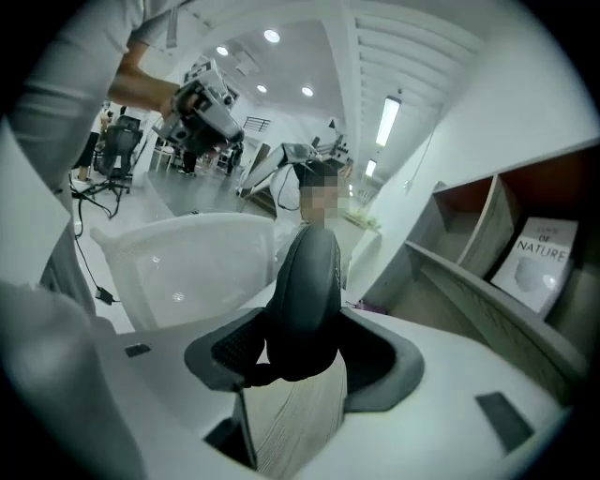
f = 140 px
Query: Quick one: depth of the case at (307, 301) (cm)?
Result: 8.7 centimeters
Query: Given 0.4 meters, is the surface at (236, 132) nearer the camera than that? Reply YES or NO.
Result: YES
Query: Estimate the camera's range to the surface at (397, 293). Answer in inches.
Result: 19.0 inches
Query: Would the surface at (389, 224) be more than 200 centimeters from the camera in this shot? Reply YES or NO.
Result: NO
